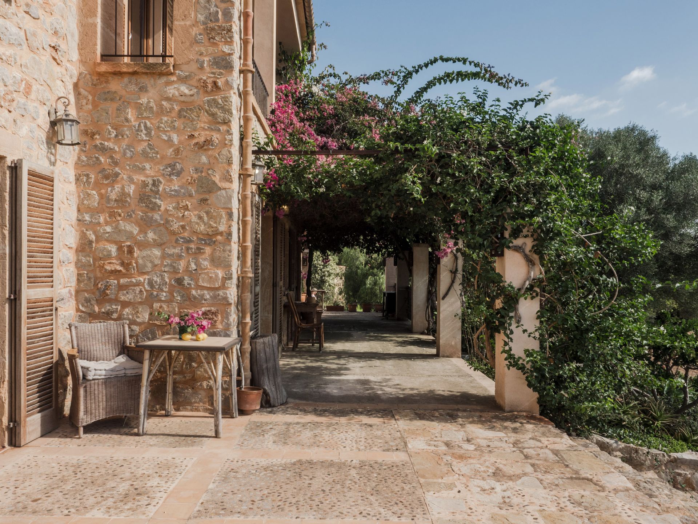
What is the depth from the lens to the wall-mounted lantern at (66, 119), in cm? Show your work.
Edges: (58, 96), (73, 145)
True span across the line of sight ≈ 39.5 cm
Span in pixels = sqrt((73 - 58)^2 + (145 - 96)^2) = 51 px
Focal length ≈ 510 px
Depth = focal length * true span / span in pixels = 510 * 39.5 / 51 = 395.0 cm
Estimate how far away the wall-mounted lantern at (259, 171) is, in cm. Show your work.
Edges: (258, 158), (257, 184)
True span across the line of sight ≈ 25.8 cm
Span in pixels = sqrt((258 - 257)^2 + (184 - 158)^2) = 26 px
Depth = focal length * true span / span in pixels = 510 * 25.8 / 26 = 506.1 cm
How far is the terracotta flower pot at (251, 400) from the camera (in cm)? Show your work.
Edges: (249, 386), (249, 414)
True span across the line of sight ≈ 25.0 cm
Span in pixels = 414 - 386 = 28 px
Depth = focal length * true span / span in pixels = 510 * 25.0 / 28 = 455.4 cm
